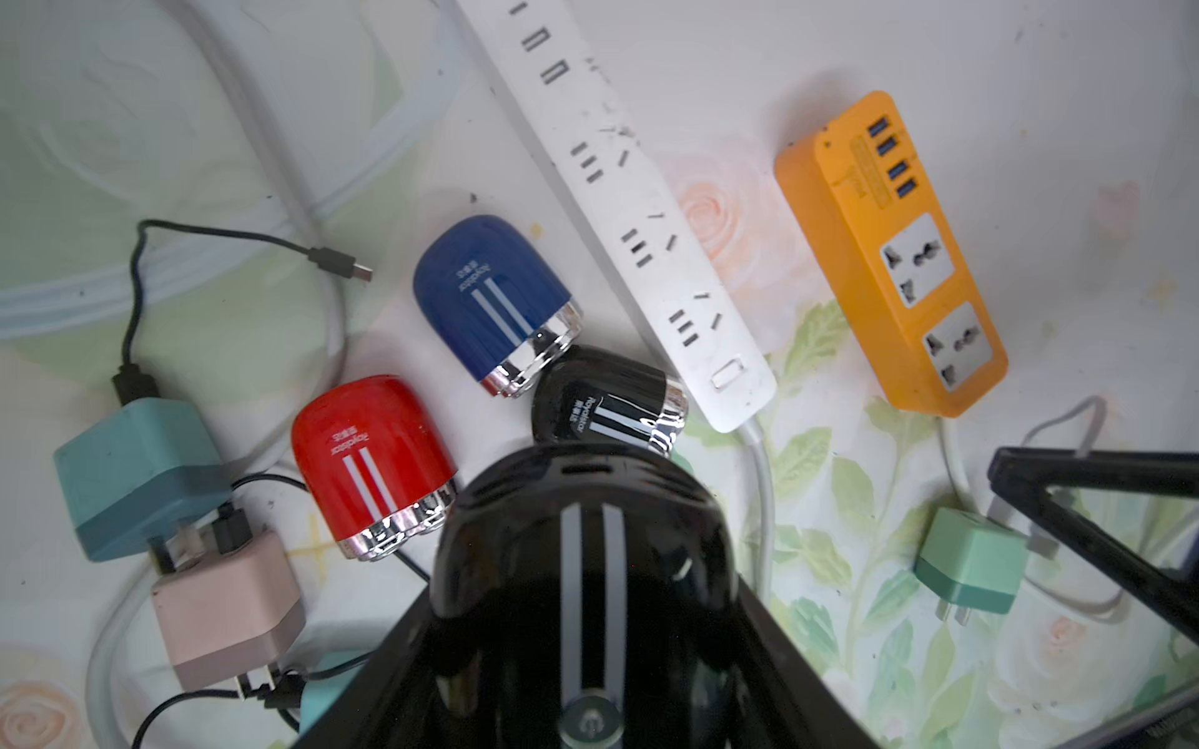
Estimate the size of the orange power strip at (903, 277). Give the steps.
Real size ≈ 15.7 cm
Edges: (827, 125), (968, 407)
Size in the image = √((968 - 827)² + (407 - 125)²) = 315 px
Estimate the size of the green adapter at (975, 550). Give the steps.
Real size ≈ 4.9 cm
Edges: (957, 605), (987, 519)
Size in the image = √((987 - 957)² + (605 - 519)²) = 91 px
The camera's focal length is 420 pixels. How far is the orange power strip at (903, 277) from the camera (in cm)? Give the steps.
Depth = focal length · real size / size in the image = 420 · 15.7 / 315 = 20.9 cm
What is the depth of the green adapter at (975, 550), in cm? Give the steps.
Depth = focal length · real size / size in the image = 420 · 4.9 / 91 = 22.6 cm
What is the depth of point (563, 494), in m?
0.075
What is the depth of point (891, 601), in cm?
26.0
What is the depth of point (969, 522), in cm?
24.4
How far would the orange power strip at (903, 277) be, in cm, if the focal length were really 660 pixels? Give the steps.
Depth = focal length · real size / size in the image = 660 · 15.7 / 315 = 32.9 cm
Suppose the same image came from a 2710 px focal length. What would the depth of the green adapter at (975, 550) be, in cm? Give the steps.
Depth = focal length · real size / size in the image = 2710 · 4.9 / 91 = 145.9 cm
